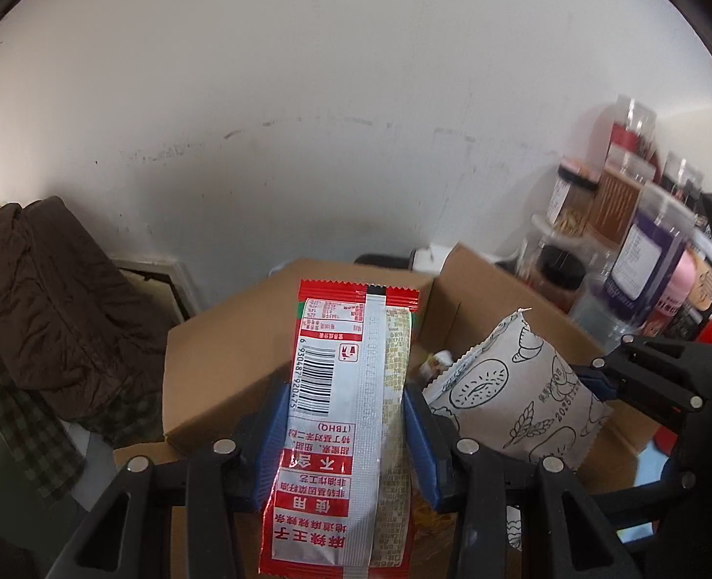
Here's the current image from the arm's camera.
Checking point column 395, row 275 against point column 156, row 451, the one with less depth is point column 156, row 451.
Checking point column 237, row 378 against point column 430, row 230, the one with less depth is point column 237, row 378.
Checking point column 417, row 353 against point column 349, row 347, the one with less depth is point column 349, row 347.
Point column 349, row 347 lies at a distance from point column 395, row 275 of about 14.8 centimeters.
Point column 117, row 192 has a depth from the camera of 51.0 centimeters.
